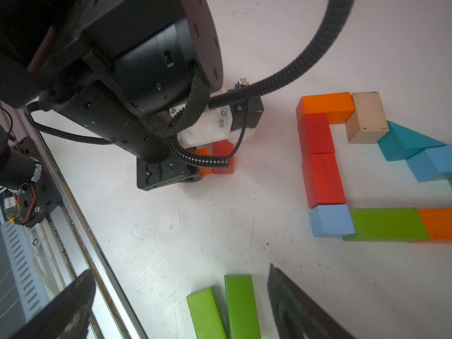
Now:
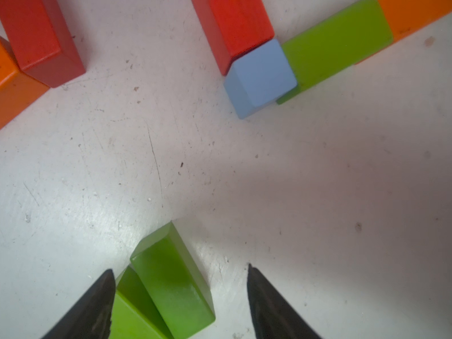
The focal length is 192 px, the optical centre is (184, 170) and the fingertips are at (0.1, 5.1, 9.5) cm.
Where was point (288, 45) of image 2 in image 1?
[354, 211]
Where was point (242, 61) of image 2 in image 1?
[323, 206]
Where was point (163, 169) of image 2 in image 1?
[255, 241]
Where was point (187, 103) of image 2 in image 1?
[282, 212]
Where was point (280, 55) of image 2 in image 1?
[347, 213]
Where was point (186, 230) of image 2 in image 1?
[258, 284]
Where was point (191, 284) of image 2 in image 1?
[252, 314]
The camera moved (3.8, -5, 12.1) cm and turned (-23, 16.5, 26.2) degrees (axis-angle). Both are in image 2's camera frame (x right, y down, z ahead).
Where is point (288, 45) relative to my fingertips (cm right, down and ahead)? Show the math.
Match in image 1: (354, 211)
Lens distortion: small, but non-square pixels can throw off triangulation
Depth ≈ 11.8 cm
Right of the camera ≈ 6.5 cm
Down from the camera ≈ -7.2 cm
Offset = (right, down, depth) − fingertips = (6.5, -7.2, 11.8) − (0.1, 5.1, 9.5) = (6.4, -12.3, 2.3) cm
Between the fingers? no
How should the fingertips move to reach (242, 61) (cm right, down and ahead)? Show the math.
Match in image 1: (323, 206)
Lens distortion: small, but non-square pixels can throw off triangulation
Depth ≈ 11.6 cm
Right of the camera ≈ 3.5 cm
Down from the camera ≈ -6.2 cm
Offset = (right, down, depth) − fingertips = (3.5, -6.2, 11.6) − (0.1, 5.1, 9.5) = (3.4, -11.3, 2.1) cm
Between the fingers? no
